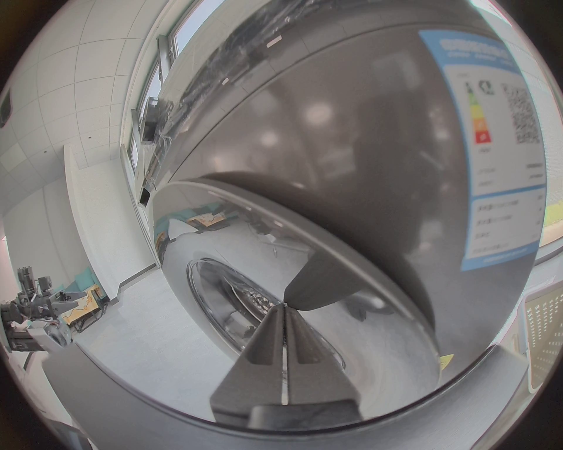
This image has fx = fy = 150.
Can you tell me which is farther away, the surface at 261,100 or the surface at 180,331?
The surface at 180,331
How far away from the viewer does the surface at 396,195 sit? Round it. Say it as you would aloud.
Five centimetres
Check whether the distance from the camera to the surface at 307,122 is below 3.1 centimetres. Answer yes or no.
No
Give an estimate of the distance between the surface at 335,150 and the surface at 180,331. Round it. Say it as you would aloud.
Forty-six centimetres
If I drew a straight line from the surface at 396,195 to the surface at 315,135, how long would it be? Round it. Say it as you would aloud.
Four centimetres
